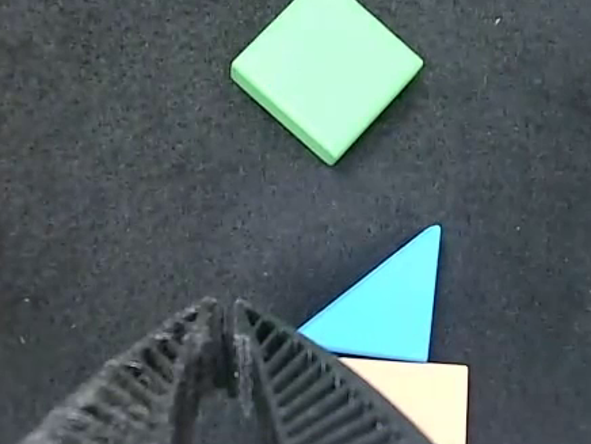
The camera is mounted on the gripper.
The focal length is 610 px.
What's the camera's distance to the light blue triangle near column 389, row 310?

0.150 m

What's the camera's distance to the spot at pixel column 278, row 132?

0.162 m

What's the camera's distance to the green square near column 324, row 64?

0.158 m

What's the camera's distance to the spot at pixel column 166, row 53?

0.162 m

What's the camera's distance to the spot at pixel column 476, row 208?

0.166 m

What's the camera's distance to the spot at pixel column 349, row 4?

0.161 m

